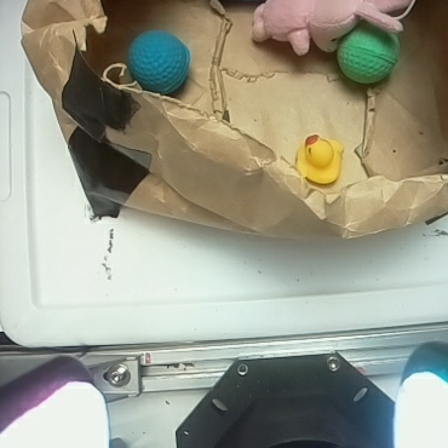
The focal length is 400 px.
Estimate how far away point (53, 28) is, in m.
0.187
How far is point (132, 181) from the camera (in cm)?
23.9
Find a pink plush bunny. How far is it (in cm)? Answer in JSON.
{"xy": [308, 13], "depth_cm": 25.1}
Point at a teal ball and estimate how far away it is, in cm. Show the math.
Position in the image: (159, 62)
Opposite edges: (127, 56), (189, 67)
Size in the image = √((189 - 127)² + (67 - 56)²) = 63 px
Physical size ≈ 4.1 cm
Distance = focal length · physical size / size in the image = 400 · 4.1 / 63 = 26.0 cm
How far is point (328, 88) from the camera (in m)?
0.292
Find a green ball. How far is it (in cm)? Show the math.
Position in the image: (368, 53)
Opposite edges: (338, 43), (394, 66)
Size in the image = √((394 - 338)² + (66 - 43)²) = 61 px
Physical size ≈ 4.0 cm
Distance = focal length · physical size / size in the image = 400 · 4.0 / 61 = 26.2 cm
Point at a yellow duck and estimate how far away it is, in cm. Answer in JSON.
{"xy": [320, 159], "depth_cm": 26.7}
